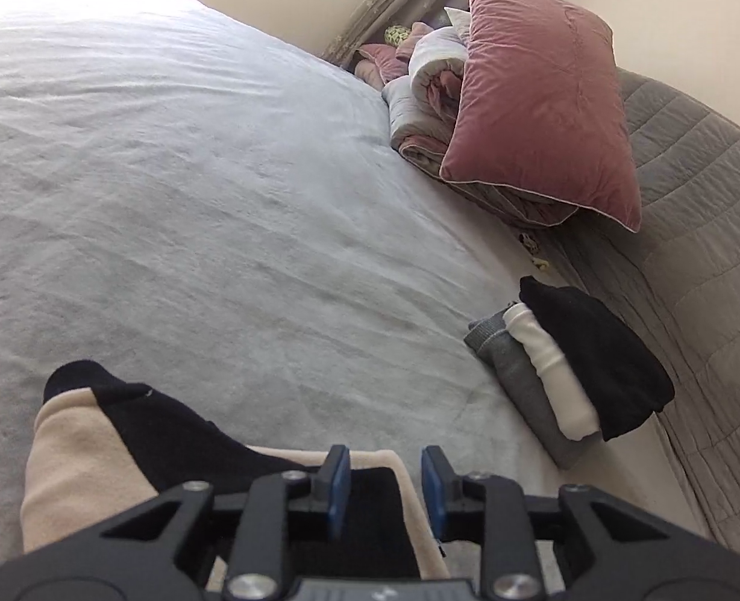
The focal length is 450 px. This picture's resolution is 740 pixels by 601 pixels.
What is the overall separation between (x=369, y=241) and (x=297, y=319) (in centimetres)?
20.2

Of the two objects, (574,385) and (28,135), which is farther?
(574,385)

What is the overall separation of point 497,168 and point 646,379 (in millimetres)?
498

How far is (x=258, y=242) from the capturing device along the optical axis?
403 millimetres

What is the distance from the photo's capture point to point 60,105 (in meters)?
0.367

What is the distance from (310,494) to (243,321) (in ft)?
0.773

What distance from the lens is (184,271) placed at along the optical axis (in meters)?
0.320

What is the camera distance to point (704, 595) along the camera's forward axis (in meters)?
0.045

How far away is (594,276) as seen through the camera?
98.3cm

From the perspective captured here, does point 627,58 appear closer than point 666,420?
No

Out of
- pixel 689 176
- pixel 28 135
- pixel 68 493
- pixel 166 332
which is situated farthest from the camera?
pixel 689 176

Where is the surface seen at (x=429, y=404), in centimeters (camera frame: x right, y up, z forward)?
(5.1, -8.9, 37.8)

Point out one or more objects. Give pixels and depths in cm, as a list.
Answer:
- grey bed sheet (176,195): 37.9 cm
- pink pillow (539,100): 76.2 cm

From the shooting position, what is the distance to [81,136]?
35.4cm

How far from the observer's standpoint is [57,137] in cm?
33.0

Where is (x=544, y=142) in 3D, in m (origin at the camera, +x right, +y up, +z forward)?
(0.319, 0.302, 0.761)

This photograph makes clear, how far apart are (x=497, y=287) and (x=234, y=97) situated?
1.675 feet

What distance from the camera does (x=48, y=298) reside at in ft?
0.737
